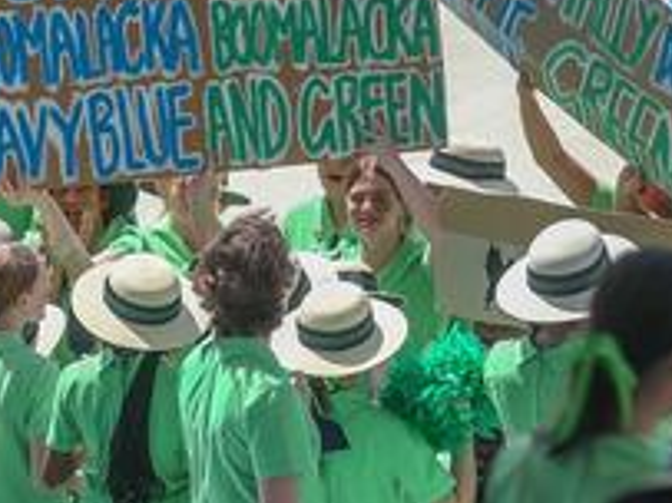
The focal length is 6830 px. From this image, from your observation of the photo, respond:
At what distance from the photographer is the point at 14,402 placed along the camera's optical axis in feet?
53.3

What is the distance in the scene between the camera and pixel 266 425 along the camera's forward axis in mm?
14683

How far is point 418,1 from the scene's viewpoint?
58.6 feet

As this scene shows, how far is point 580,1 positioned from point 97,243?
5.75ft

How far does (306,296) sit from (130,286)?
2.91 ft

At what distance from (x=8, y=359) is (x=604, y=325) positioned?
227 inches

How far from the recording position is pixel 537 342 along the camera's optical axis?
1541 cm

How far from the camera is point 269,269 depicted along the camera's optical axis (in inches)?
581

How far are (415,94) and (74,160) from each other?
92 centimetres

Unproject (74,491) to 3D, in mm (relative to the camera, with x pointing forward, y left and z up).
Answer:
(16266, 623, -572)

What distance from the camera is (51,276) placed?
1684 centimetres

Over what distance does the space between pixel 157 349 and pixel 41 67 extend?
269cm

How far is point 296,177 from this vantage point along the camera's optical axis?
2733 cm

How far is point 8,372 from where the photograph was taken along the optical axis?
53.1 feet

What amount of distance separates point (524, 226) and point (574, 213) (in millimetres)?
127

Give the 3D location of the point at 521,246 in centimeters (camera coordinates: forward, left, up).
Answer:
(1631, -44, 1)

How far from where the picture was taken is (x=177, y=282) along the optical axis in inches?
611

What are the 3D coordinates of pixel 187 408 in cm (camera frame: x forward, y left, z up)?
(1521, 33, -35)
